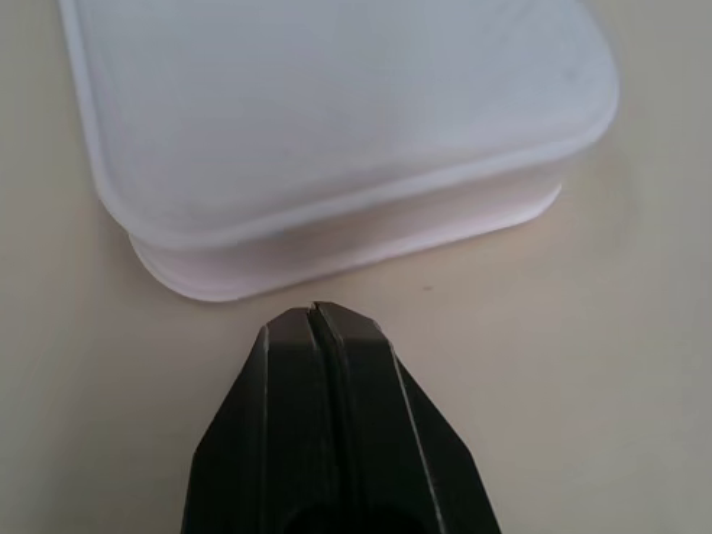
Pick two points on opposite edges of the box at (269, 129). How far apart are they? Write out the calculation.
Actual size ≈ 9.3 cm
Endpoints: (84, 129), (607, 129)
Apparent size = 607 − 84 = 523 px
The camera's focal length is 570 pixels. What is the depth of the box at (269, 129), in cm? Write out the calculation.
Distance from the camera = focal length × actual size ÷ apparent size = 570 × 9.3 ÷ 523 = 10.1 cm
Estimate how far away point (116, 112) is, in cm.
10.4
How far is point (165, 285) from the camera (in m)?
0.112
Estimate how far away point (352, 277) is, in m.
0.111
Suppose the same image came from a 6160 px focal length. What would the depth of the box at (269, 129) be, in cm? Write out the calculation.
Distance from the camera = focal length × actual size ÷ apparent size = 6160 × 9.3 ÷ 523 = 109.5 cm
